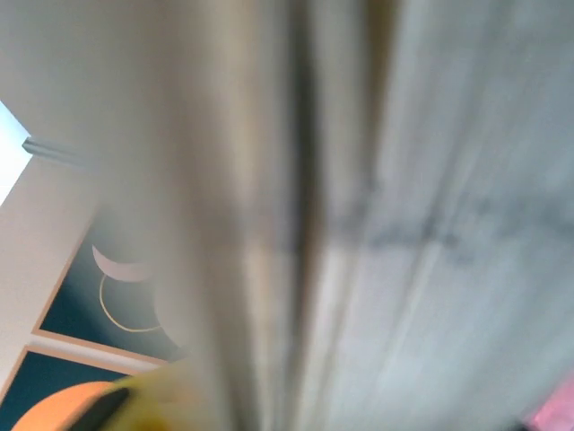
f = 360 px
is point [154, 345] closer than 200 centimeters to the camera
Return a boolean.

true

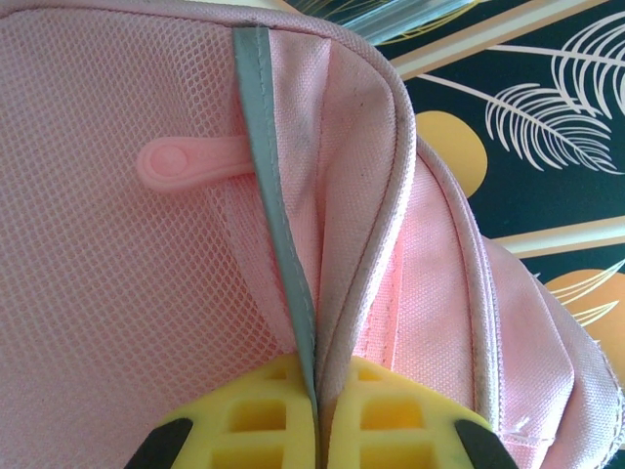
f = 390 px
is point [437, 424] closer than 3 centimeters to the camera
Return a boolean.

false

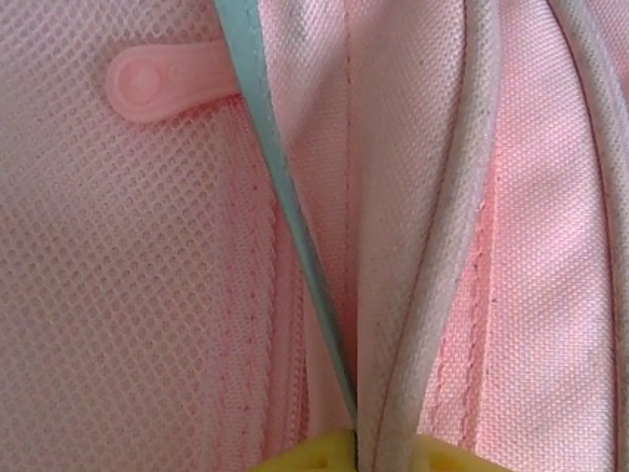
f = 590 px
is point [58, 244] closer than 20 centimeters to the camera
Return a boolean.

true

